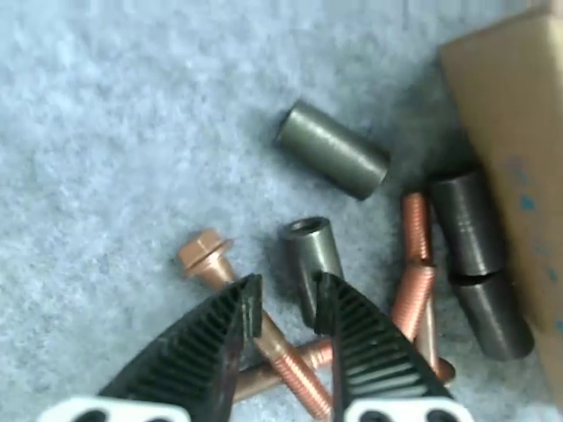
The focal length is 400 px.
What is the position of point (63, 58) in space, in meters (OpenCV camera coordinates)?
(-0.071, -0.047, 0.123)

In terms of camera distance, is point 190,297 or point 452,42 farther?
point 190,297

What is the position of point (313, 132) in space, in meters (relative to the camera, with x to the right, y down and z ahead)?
(0.006, -0.023, 0.116)

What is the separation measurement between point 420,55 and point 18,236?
0.481ft

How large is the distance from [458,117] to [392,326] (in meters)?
0.075

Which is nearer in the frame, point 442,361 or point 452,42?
point 452,42

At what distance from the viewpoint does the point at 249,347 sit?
148 millimetres

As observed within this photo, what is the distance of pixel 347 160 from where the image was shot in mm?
118

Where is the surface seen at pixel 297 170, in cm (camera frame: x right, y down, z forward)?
(0.2, -1.4, 13.4)

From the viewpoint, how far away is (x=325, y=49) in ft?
0.412

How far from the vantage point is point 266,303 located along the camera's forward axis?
0.475ft

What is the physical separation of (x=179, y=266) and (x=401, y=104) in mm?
94

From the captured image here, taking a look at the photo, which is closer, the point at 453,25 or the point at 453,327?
the point at 453,25

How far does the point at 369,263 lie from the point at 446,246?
2.8 cm

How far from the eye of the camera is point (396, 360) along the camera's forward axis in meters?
0.088

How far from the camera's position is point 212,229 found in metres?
0.130

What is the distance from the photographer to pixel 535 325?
0.139 metres

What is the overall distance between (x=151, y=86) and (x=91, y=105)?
0.020m

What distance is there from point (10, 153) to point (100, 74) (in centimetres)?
4.0

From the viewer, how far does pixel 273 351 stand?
13.0cm

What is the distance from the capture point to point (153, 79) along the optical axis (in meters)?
0.126
